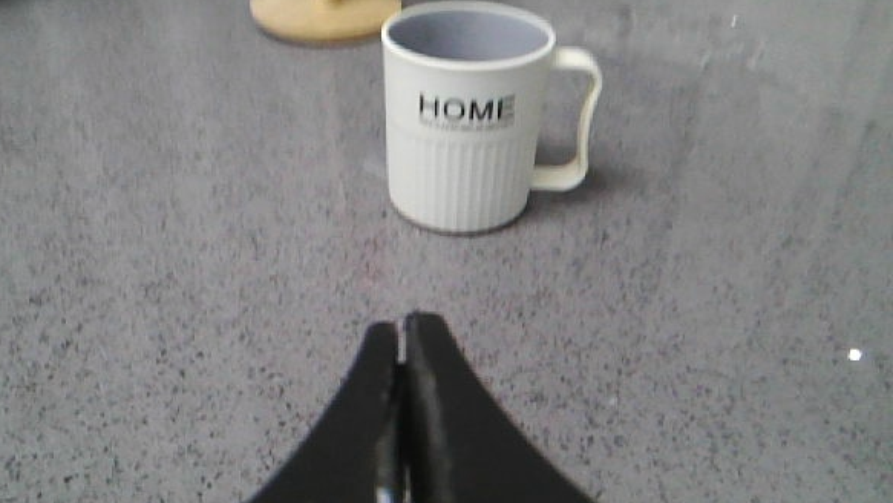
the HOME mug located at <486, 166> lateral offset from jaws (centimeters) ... right 3.8
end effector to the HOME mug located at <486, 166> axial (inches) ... 9.0
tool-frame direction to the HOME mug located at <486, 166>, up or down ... down
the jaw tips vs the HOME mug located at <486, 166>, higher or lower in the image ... lower
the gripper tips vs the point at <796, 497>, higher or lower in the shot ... higher
